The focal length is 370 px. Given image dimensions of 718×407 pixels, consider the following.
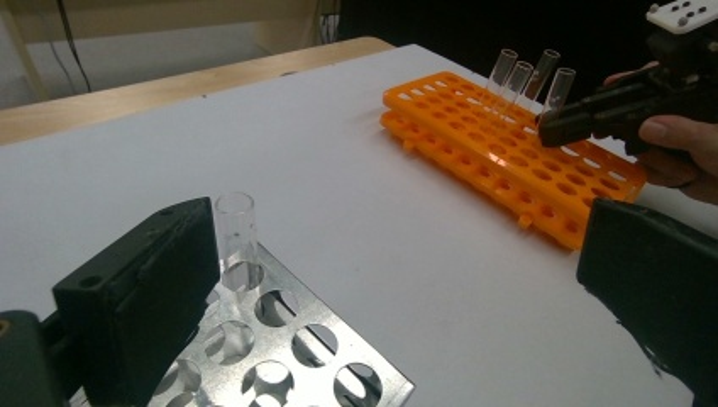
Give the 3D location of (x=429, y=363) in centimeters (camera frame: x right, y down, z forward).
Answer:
(4.4, 9.9, 22.8)

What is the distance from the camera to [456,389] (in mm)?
219

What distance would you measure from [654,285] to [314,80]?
46.7 centimetres

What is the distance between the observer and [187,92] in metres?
0.459

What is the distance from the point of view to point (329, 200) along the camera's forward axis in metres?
0.323

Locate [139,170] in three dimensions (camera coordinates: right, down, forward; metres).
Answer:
(-0.189, -0.029, 0.316)

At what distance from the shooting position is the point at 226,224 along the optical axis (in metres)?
0.146

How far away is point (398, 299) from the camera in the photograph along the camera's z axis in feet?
0.853

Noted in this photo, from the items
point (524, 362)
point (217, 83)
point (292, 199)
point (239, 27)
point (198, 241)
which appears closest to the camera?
point (198, 241)

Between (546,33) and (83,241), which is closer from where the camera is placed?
(83,241)

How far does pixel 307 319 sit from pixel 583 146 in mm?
340

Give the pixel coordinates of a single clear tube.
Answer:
[236, 229]

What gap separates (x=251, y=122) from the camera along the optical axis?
1.290 feet

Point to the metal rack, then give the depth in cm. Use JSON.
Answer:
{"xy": [290, 340], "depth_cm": 14.9}

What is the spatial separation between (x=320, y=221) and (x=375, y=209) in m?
0.050

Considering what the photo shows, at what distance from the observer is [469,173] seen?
0.349 meters

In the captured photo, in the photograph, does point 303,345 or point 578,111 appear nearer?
point 303,345

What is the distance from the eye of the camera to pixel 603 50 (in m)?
0.894

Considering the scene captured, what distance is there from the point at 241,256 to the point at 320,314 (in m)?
0.043
